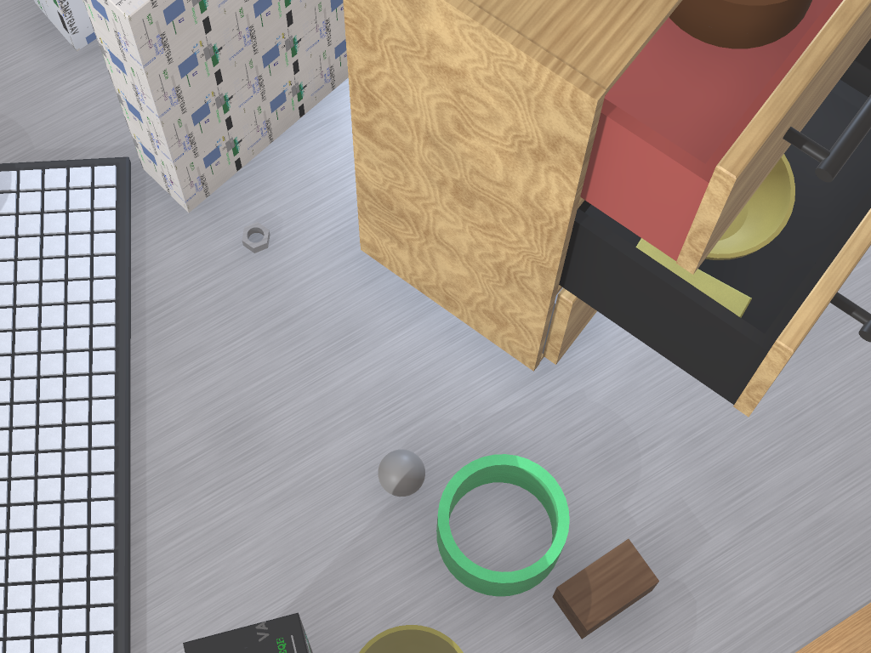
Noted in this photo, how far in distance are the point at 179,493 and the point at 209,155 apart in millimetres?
252

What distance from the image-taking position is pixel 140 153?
1.180 m

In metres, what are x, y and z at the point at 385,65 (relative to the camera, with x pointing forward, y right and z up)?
(0.898, -0.029, 0.152)

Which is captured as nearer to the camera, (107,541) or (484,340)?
(107,541)

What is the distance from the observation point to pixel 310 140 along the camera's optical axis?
48.25 inches

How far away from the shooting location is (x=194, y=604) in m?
1.094

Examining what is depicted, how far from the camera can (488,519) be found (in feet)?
3.675

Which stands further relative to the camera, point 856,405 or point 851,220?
point 856,405

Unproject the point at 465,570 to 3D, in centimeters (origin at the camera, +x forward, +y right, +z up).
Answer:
(105.9, 2.1, -16.7)

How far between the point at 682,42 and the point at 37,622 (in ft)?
1.917

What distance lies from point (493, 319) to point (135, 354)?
10.65 inches

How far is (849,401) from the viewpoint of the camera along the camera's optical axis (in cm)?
115.7

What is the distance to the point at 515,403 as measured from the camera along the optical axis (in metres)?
1.151

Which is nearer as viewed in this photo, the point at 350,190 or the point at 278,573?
the point at 278,573

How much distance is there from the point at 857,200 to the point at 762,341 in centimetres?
19.7

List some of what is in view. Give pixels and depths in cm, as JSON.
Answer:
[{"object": "block", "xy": [605, 588], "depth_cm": 106.8}, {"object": "nut", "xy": [256, 229], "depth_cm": 119.2}]

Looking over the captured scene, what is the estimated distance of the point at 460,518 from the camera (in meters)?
1.120

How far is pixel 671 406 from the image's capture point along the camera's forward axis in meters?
1.153
